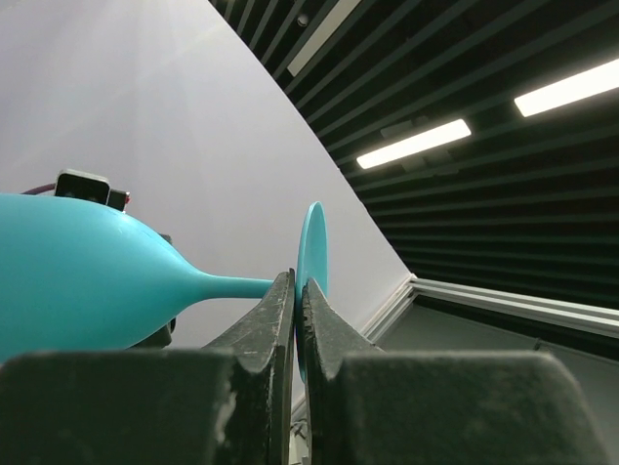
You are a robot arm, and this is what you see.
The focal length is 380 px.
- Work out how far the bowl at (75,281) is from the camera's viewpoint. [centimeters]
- 15.0 cm or so.
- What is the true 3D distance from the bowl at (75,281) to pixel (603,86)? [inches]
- About 93.4 in, straight-line.
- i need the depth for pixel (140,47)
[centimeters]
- Maybe 80.1 cm.
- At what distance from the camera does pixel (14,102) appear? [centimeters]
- 72.9 cm from the camera.
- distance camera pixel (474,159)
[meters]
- Around 2.825 m.
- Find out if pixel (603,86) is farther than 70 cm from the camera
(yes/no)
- yes
